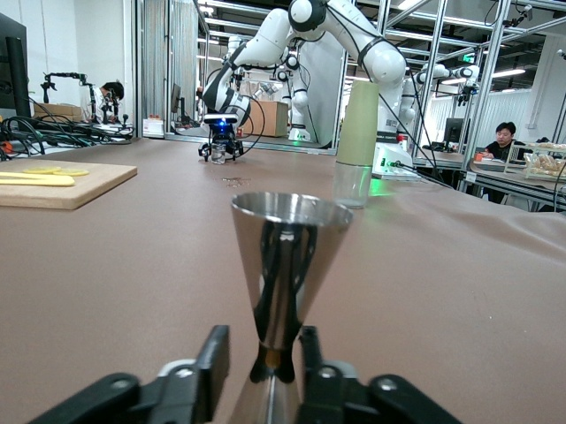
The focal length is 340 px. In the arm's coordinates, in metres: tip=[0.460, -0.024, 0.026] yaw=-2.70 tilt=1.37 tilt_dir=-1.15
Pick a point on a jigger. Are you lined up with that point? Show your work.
Jigger: at (285, 265)
Going straight down, the gripper lands at: (264, 344)
Offset right in the picture ~ 0.006 m
Offset up in the picture ~ -0.035 m, after correcting for the viewing angle (in raw pixels, the point is above the landing spot)
Picture right, in the arm's axes = (cos(yaw), sin(yaw)) = (cos(-2.70), sin(-2.70)) = (-0.904, -0.427)
Picture up, in the arm's axes = (-sin(yaw), cos(yaw)) = (0.427, -0.904)
Move = offset right * picture right + offset up * picture up = 0.006 * (-0.904, -0.427) + (-0.035) * (0.427, -0.904) = (-0.020, 0.029) m
Target = tip + move = (0.460, -0.024) + (-0.020, 0.029) = (0.440, 0.005) m
Length of the move = sqrt((-0.020)**2 + 0.029**2) = 0.035 m
Lined up (within 0.02 m)? 0.035 >= 0.02, so no
